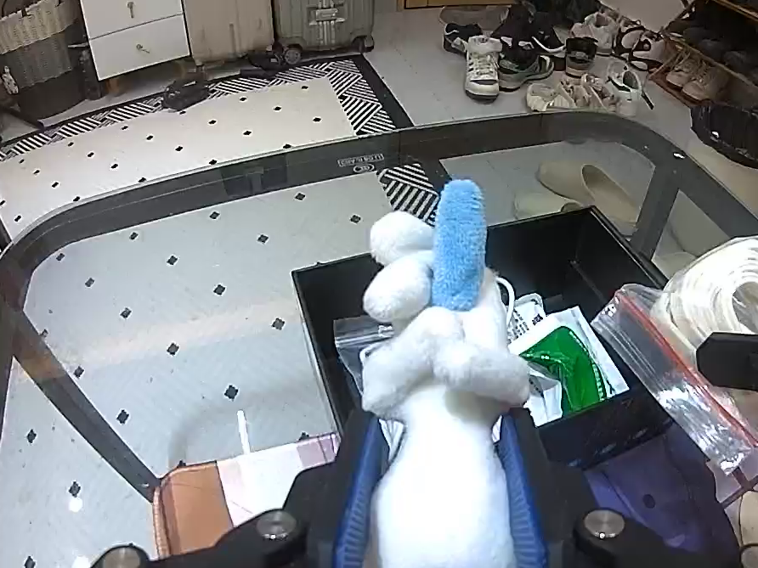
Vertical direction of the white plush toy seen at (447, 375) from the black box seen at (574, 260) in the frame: down
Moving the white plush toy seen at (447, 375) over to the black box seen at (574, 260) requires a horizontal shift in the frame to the right.
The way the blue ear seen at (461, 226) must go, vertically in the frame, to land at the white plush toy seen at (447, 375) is down.
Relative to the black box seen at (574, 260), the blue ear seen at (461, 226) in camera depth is closer.
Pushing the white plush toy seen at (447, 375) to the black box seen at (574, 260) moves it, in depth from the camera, farther
